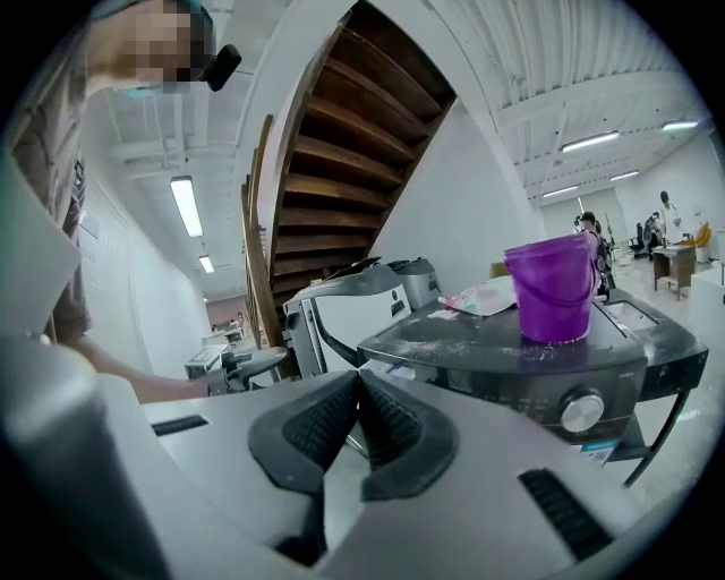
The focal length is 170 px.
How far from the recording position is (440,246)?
1472 millimetres

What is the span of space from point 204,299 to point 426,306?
5742 millimetres

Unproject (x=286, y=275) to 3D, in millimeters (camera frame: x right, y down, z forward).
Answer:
(-814, -133, 1720)

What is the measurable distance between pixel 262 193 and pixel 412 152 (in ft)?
4.787

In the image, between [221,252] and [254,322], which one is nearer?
[254,322]

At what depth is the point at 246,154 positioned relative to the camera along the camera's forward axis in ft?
3.559

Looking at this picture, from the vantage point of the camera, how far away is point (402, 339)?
0.431m

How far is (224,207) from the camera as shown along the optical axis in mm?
1913

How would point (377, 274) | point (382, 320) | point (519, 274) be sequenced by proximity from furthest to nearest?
point (377, 274)
point (382, 320)
point (519, 274)

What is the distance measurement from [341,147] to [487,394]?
5.025 feet

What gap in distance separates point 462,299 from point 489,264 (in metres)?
1.031

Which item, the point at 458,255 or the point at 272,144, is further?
the point at 458,255

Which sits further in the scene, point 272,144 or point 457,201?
point 457,201

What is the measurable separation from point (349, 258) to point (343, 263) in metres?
0.115

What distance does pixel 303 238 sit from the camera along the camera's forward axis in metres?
1.517

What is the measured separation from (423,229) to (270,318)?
1684 mm

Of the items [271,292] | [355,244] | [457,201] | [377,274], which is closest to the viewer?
[377,274]

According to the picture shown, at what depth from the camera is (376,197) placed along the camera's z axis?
1598 millimetres

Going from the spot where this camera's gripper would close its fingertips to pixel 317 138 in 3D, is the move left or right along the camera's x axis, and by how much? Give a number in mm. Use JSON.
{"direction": "left", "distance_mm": 305}

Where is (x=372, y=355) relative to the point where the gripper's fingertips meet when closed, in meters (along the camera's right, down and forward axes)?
(0.030, 0.114, 0.302)

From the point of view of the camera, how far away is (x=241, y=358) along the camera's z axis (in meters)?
0.235

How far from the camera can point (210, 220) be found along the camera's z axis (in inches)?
78.85

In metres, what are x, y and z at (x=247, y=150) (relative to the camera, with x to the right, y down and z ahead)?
(-0.974, -1.170, 1.042)

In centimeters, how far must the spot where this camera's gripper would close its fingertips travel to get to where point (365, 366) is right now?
35.7

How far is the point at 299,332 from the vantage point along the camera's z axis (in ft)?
2.958

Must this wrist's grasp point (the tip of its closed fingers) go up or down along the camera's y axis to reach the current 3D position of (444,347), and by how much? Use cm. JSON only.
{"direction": "down", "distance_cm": 6.8}

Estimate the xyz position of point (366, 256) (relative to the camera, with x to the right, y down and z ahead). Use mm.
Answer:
(48, -406, 2155)
